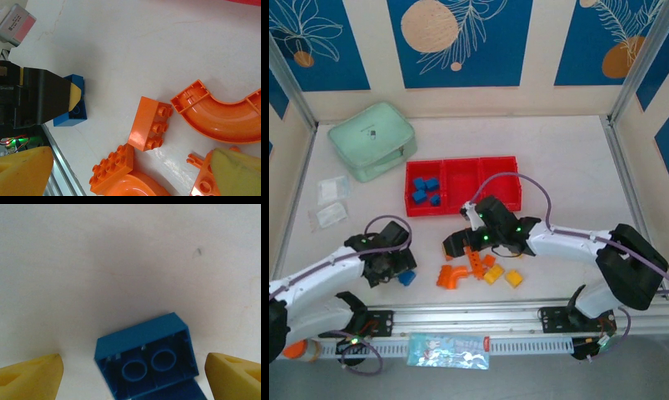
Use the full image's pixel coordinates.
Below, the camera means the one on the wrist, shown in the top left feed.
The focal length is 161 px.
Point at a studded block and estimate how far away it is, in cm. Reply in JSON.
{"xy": [112, 167], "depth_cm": 17.0}
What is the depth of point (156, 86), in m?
0.180
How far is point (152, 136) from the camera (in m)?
0.151
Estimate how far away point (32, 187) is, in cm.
7.7
